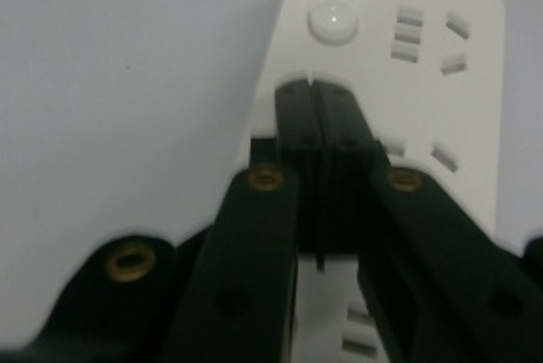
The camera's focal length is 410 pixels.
Query: open gripper how much for the round switch button?
Result: 0.6 inches
Query: Compute the depth of the round switch button in camera coordinates.
Result: 5.0 inches
Query: Give me the range from the camera to the power strip.
Result: 4.6 inches
